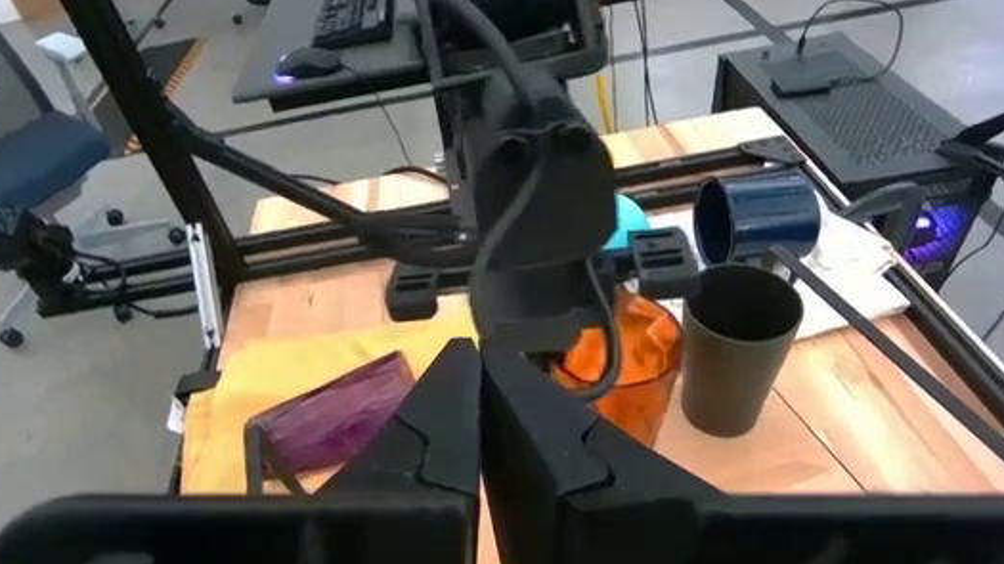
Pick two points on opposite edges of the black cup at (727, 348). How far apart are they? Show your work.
True size ≈ 13.5 cm
Edges: (694, 422), (762, 270)
Size in the image = √((762 − 694)² + (422 − 270)²) = 167 px
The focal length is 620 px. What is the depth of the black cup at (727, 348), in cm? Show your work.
Depth = focal length × true size / size in the image = 620 × 13.5 / 167 = 50.1 cm
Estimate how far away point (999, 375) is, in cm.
52.4
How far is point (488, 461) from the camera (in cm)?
8.9
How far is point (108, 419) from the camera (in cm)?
175.6
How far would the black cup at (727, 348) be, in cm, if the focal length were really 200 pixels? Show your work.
Depth = focal length × true size / size in the image = 200 × 13.5 / 167 = 16.2 cm
